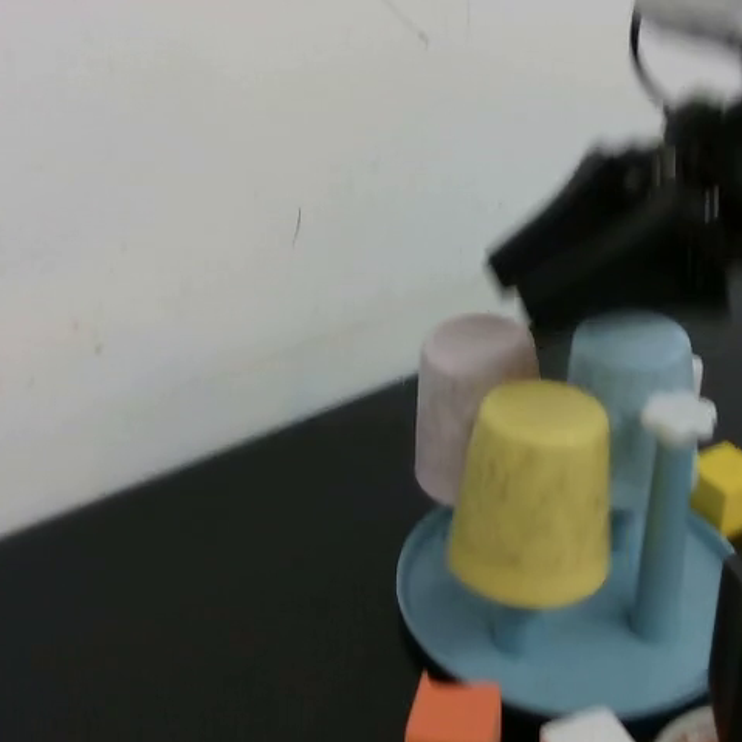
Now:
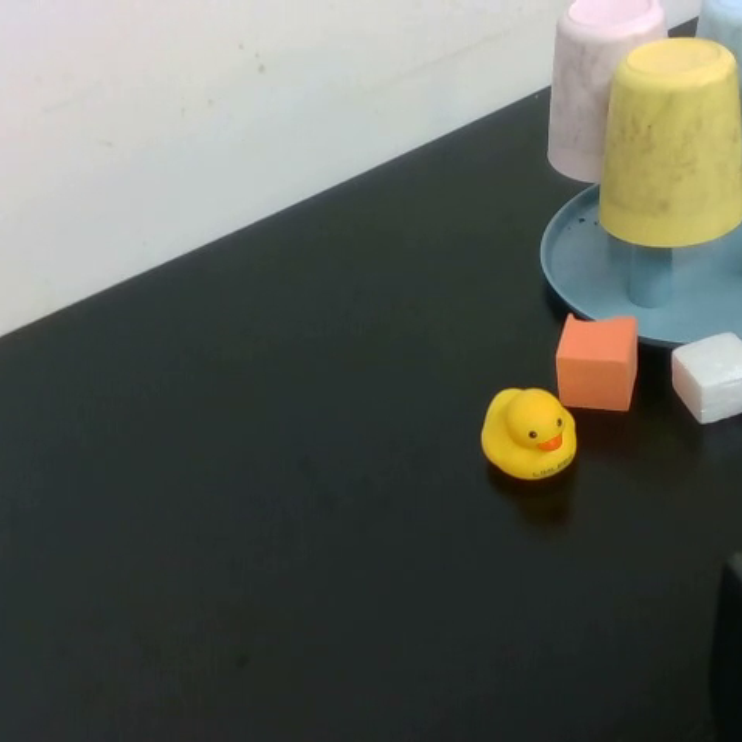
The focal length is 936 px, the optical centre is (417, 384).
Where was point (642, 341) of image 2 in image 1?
[507, 707]
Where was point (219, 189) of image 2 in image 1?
[32, 471]
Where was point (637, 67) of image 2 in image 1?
[499, 413]
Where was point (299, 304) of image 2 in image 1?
[106, 623]
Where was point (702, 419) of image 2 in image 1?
out of view
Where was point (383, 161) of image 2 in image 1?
[232, 442]
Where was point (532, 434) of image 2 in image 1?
out of view
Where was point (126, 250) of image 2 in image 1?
out of view
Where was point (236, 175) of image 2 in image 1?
[55, 456]
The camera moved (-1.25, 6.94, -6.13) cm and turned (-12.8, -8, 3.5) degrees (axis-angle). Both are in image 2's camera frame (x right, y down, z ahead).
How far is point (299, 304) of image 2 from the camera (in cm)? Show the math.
Match in image 1: (106, 623)
Lens distortion: small
With the camera's turn undone = (106, 623) rotated by (12.8, 8, -3.5) degrees = (261, 418)
Shift in y = 418 - 304 = 114 px
Pixels from centre = 418 - 384 = 34 px
Depth = (focal length × move down - pixels from centre × move ahead) / shift = (936 × 6.94 - 34 × (-6.13)) / 114 = (6495.84 - (-208.42)) / 114 = 6704.26 / 114 = 58.8 cm
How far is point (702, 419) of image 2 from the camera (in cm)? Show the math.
Match in image 1: out of view, so can't triangulate
Estimated depth ≈ 47.0 cm
